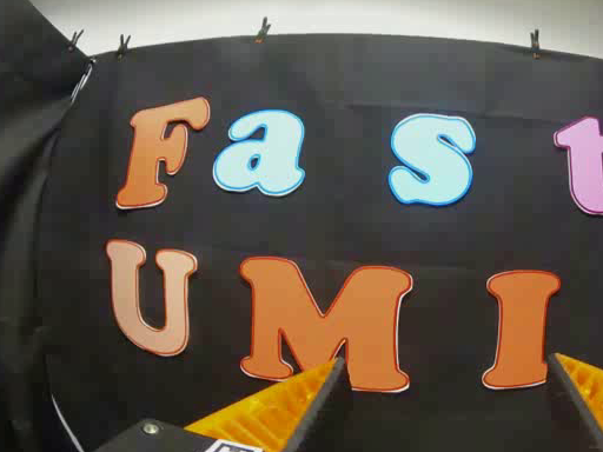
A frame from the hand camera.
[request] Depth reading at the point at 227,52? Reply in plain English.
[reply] Around 1064 mm.
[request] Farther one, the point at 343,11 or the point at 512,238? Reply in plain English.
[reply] I think the point at 343,11.
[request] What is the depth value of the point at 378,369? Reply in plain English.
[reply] 749 mm, roughly.
